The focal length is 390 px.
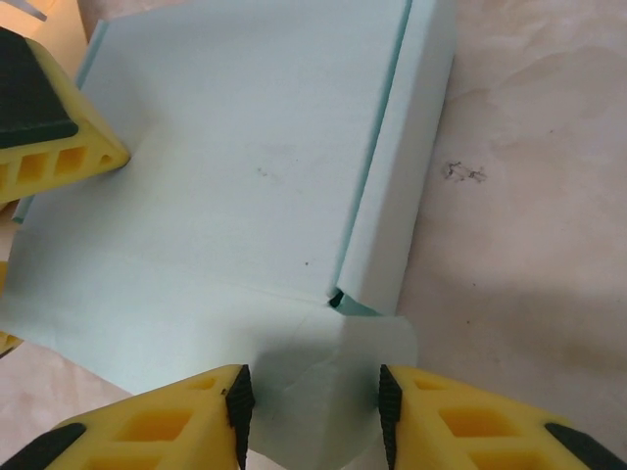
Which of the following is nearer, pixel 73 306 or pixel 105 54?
pixel 73 306

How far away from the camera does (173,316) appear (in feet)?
0.35

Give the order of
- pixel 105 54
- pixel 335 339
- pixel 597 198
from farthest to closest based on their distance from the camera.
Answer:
pixel 105 54, pixel 597 198, pixel 335 339

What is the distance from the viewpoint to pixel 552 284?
0.10m

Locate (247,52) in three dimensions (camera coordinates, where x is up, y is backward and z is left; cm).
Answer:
(6.1, -12.5, 2.2)

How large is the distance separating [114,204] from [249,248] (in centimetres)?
6.2

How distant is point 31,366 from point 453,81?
22.6cm

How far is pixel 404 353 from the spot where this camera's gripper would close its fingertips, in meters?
0.03

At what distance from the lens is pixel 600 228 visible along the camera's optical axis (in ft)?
0.34

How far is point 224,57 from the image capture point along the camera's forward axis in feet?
0.42

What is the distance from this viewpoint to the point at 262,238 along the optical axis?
102 mm

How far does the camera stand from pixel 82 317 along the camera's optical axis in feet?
0.42

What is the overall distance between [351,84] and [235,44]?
1.97 inches

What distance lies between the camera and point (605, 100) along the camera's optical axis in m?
0.11

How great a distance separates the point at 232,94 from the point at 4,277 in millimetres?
125

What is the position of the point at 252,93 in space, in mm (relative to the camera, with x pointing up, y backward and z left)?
(45, -118, 19)

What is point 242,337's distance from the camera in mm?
96

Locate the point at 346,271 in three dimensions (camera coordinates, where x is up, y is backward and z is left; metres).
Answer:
(-0.008, -0.089, -0.008)

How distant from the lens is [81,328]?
12.7cm

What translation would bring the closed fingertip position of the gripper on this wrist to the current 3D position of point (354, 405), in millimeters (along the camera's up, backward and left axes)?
(-4, 4, -9)

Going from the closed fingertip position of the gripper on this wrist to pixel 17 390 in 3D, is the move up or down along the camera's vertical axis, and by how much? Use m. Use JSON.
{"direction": "down", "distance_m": 0.038}

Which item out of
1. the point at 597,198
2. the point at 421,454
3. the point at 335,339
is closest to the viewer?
the point at 421,454

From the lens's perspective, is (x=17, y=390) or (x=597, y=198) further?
(x=17, y=390)

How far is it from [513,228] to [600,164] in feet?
0.10

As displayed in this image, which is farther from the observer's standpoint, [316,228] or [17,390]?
[17,390]

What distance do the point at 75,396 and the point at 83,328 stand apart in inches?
2.47

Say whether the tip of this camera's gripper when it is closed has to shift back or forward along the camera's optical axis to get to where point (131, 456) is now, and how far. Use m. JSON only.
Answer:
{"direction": "back", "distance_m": 0.036}
